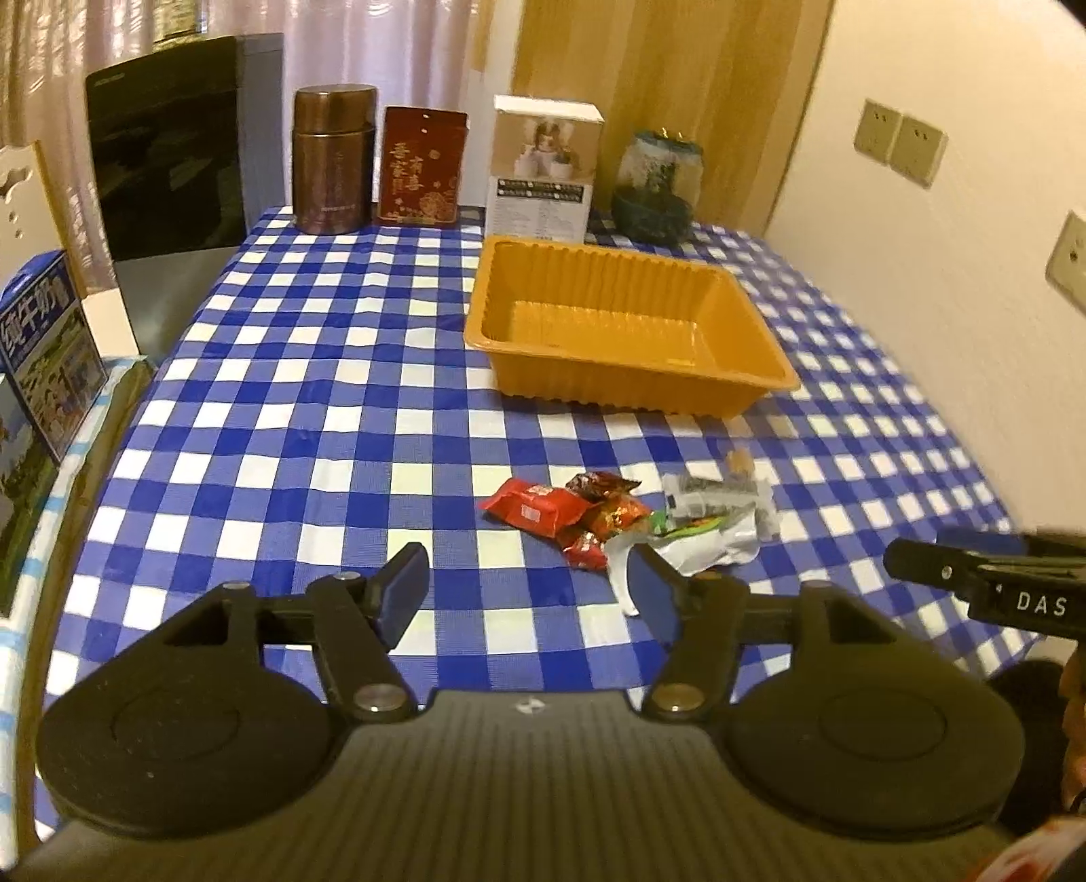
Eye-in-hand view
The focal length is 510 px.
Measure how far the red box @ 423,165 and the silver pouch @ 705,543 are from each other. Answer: 21.7 inches.
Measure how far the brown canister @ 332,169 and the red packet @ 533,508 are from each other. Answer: 19.8 inches.
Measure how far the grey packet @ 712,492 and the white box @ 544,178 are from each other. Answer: 17.6 inches.
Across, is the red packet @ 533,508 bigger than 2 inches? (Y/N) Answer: N.
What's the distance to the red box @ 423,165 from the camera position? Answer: 22.7 inches.
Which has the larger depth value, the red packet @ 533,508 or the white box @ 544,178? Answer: The white box.
